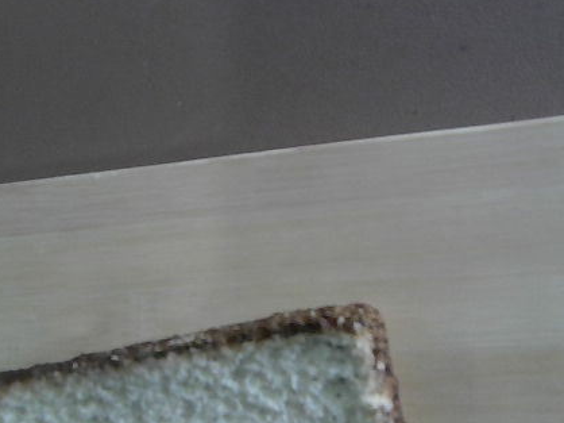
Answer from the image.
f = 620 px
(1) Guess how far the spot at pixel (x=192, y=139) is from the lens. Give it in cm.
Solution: 18.9 cm
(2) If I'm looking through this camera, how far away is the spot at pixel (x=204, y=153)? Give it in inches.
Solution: 7.4 in
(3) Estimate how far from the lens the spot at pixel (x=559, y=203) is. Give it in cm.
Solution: 14.9 cm
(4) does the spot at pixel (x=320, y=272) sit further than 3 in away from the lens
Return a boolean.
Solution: True
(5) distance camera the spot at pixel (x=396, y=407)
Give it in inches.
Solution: 5.9 in
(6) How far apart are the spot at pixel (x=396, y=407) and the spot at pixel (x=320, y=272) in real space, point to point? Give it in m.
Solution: 0.038 m
